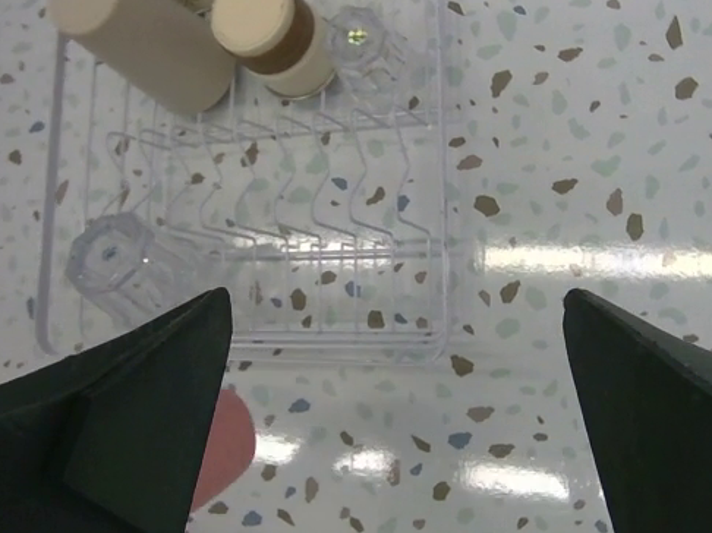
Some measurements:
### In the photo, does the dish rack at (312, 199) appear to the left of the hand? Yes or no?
Yes

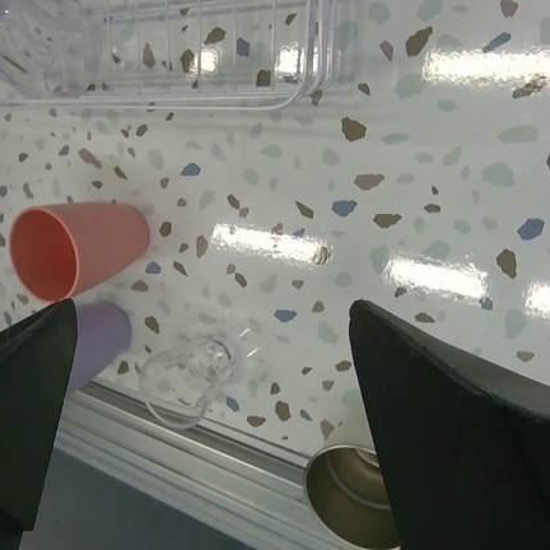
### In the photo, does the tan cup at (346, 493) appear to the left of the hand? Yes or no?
No

